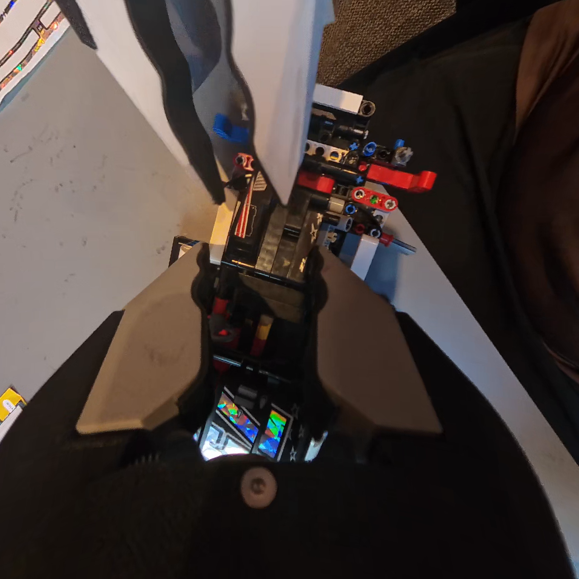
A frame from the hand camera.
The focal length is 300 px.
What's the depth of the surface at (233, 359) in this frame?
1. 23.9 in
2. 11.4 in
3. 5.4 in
3. 5.4 in
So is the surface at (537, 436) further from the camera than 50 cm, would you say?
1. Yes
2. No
2. No
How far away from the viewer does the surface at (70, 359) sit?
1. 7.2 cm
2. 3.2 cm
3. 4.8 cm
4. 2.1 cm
1. 7.2 cm
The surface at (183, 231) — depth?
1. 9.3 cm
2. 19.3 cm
2. 19.3 cm
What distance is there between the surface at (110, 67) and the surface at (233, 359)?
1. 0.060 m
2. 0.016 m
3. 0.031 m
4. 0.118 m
4. 0.118 m
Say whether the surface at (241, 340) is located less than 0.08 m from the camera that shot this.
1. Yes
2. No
2. No
